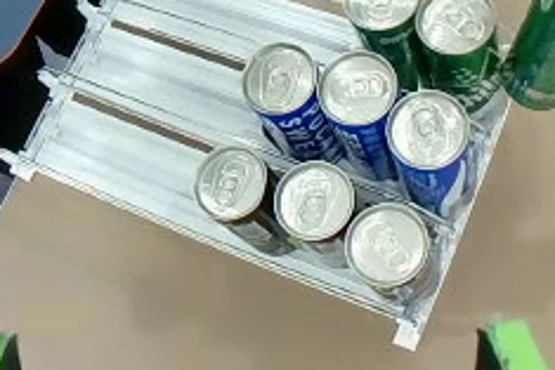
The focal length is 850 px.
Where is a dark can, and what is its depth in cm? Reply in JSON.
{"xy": [282, 71], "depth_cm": 55.4}
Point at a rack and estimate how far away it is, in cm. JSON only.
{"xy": [145, 97], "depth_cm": 72.8}
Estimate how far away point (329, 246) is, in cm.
54.3
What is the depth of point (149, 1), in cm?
76.5
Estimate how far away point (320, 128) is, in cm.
57.0
